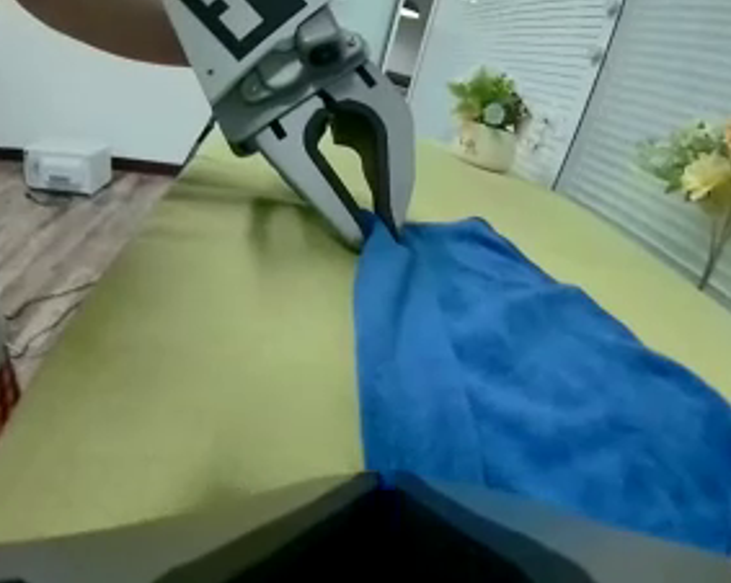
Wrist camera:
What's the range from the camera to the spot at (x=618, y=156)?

0.560 m

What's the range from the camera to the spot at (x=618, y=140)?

0.560 m

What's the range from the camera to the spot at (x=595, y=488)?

0.128 m

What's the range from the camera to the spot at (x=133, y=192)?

2.084 m

